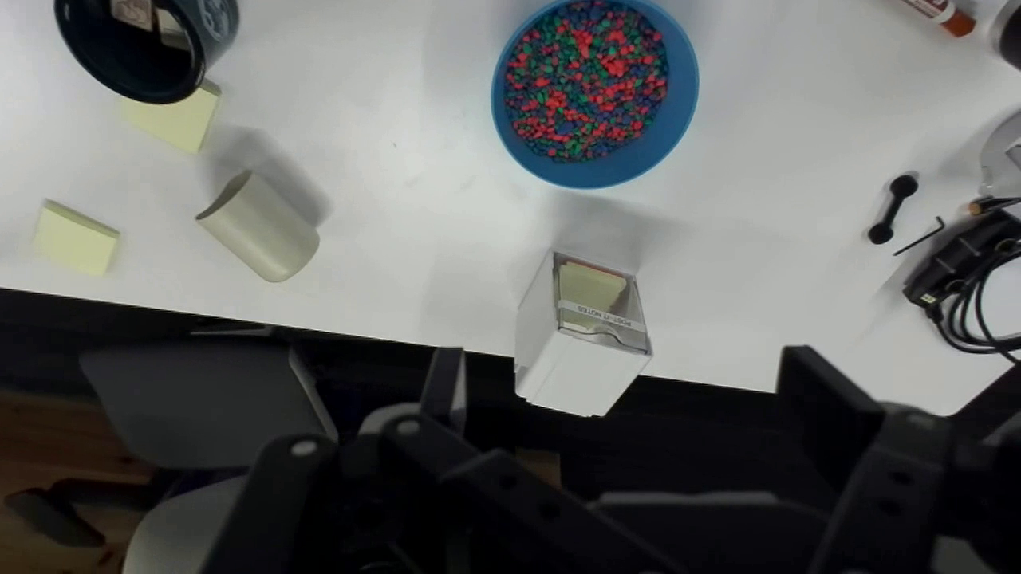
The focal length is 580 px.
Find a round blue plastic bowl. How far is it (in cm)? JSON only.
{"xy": [590, 173], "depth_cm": 57.9}
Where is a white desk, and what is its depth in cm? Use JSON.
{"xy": [399, 239], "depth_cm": 68.3}
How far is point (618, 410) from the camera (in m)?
2.03
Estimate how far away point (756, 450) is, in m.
2.11
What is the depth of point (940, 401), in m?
0.87
